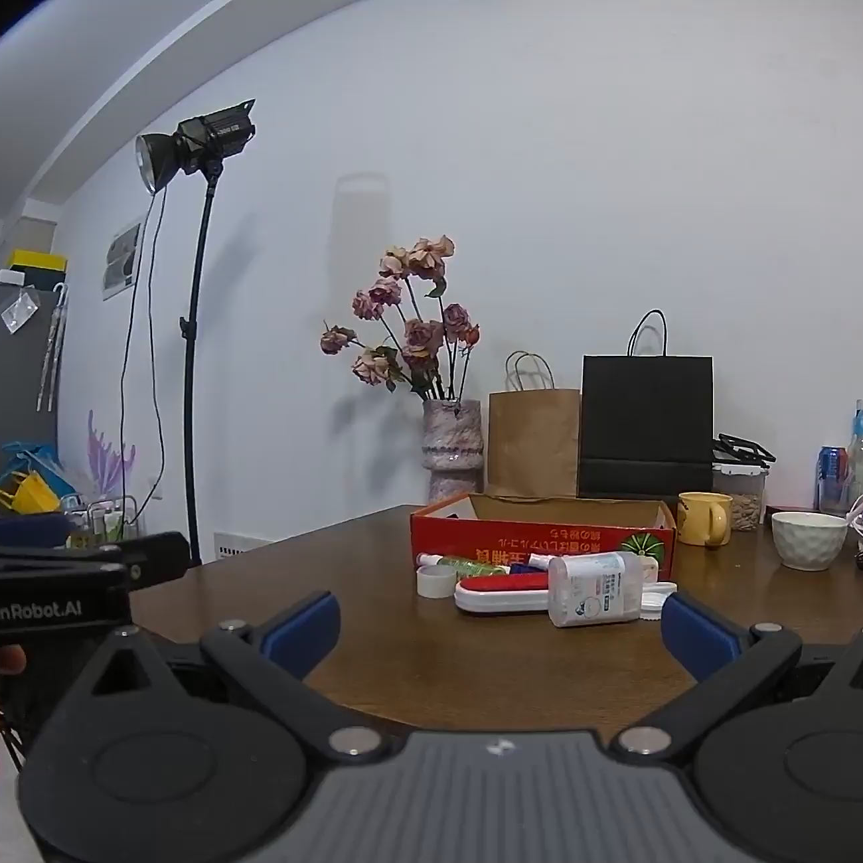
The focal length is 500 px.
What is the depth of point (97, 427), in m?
1.70
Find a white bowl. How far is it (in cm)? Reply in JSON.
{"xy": [808, 540], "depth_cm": 56.9}
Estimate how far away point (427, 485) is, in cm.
117.8
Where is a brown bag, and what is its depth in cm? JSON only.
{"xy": [532, 433], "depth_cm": 101.9}
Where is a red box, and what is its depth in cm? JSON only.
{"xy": [484, 528], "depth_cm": 60.7}
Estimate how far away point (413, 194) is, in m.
1.12
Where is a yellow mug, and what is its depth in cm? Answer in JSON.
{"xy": [706, 526], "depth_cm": 74.4}
